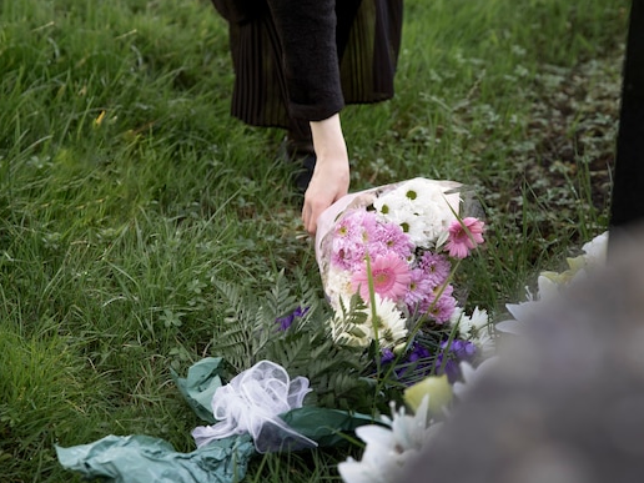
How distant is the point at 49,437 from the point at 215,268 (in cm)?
66

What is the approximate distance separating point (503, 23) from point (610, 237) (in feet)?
10.6

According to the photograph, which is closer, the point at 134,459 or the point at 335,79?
the point at 134,459

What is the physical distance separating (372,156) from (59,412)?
1569 mm

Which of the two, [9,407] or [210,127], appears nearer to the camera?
[9,407]

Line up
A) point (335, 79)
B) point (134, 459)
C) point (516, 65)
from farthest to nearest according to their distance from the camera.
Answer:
1. point (516, 65)
2. point (335, 79)
3. point (134, 459)

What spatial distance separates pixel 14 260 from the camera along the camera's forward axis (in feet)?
7.80

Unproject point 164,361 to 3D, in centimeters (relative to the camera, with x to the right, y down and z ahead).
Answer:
(-34, 26, 220)

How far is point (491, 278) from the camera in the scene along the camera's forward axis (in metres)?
2.34

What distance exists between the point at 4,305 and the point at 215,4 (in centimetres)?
120

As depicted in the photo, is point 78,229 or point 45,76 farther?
point 45,76

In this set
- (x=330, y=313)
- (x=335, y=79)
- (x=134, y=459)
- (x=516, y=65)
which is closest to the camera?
(x=134, y=459)

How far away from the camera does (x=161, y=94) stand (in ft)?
11.0

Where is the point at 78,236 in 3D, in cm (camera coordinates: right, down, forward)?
(-61, -1, 254)

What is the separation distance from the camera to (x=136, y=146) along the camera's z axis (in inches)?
122

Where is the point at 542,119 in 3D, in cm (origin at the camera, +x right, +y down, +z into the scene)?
(81, -45, 370)

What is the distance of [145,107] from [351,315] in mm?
1504

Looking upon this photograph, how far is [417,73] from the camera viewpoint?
3755 millimetres

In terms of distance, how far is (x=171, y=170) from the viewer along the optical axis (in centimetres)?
293

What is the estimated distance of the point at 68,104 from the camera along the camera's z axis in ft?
10.1

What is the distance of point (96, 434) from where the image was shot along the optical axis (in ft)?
6.38

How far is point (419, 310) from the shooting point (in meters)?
2.15

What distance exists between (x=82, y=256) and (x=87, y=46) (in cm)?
111
